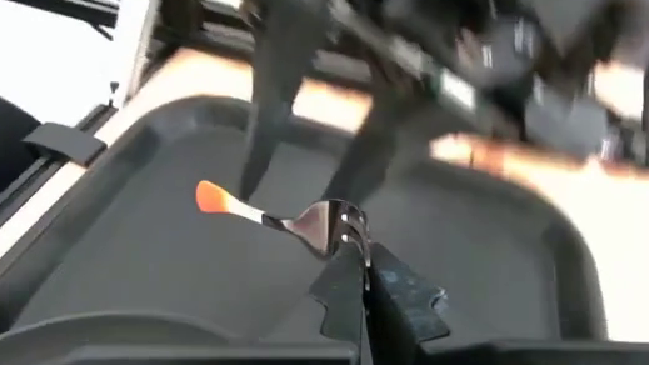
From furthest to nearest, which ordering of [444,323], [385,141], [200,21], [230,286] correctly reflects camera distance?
[200,21] > [230,286] > [385,141] > [444,323]

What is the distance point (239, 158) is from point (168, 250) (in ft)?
0.320

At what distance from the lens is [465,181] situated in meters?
0.331

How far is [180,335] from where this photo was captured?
0.217m

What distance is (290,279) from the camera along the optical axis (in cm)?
26.8

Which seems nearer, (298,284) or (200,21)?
(298,284)

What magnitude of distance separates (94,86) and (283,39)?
28.8 centimetres

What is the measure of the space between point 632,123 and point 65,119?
516 millimetres

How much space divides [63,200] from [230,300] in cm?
13.3

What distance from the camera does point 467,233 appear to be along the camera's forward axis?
30.8 centimetres

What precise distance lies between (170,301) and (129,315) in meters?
0.033

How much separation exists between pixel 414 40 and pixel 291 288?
0.176 m

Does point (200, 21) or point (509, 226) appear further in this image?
point (200, 21)

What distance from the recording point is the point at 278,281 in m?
0.266

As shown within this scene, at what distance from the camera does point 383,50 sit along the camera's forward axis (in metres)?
0.155

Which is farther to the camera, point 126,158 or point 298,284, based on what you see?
point 126,158

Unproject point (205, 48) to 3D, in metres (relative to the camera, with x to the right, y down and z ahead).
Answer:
(-0.123, -0.139, 0.418)

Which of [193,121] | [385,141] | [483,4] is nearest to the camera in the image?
[483,4]

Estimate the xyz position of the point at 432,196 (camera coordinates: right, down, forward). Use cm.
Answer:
(8.7, 1.2, 32.8)

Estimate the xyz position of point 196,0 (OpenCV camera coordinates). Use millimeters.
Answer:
(-124, -177, 393)

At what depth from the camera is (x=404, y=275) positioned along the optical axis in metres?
0.082

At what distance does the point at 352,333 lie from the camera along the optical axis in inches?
2.35

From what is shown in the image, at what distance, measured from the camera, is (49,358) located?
20.9cm
